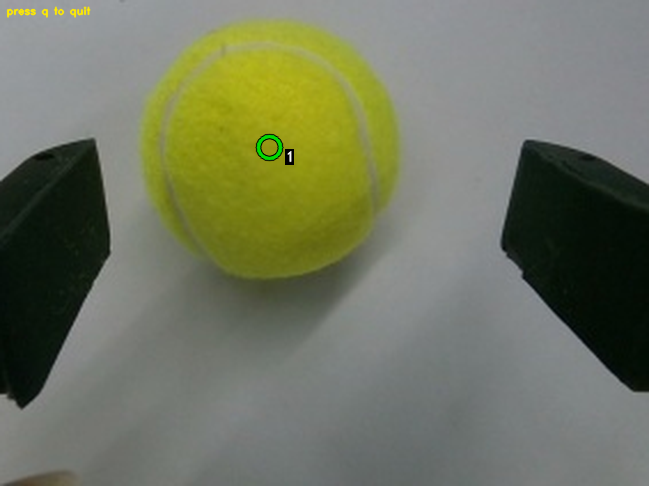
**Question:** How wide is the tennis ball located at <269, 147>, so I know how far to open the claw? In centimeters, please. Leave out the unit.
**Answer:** 6.2

